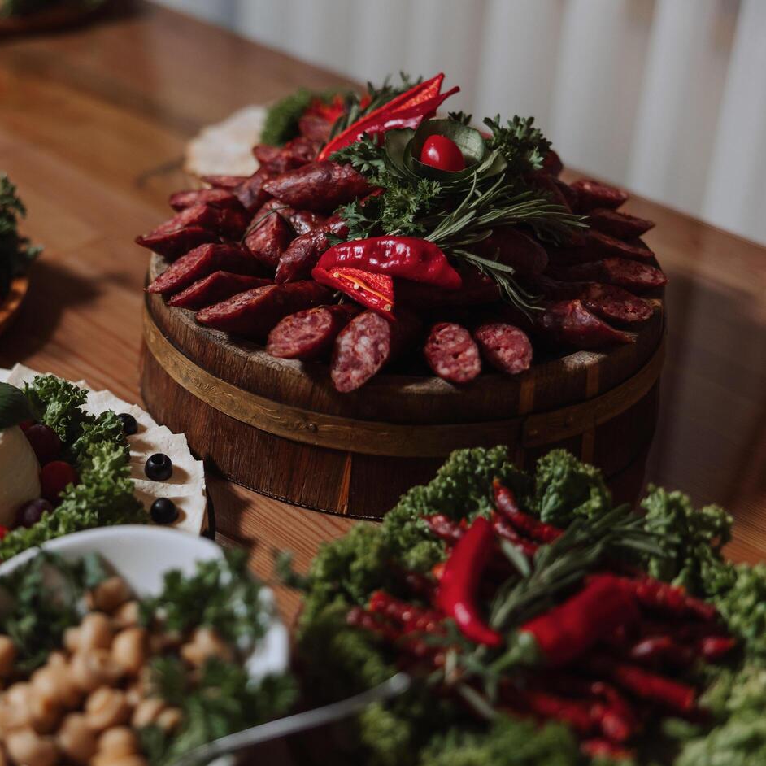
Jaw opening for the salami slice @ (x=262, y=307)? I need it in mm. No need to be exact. approx. 29 mm
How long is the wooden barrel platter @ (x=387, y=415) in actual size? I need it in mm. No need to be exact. approx. 327 mm
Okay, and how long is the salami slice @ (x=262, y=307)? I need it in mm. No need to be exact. approx. 87 mm
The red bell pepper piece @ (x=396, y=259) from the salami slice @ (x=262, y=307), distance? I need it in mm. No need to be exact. approx. 90 mm
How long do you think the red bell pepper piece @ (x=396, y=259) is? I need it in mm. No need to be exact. approx. 86 mm
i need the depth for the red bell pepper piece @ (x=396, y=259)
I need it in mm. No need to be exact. approx. 1072 mm
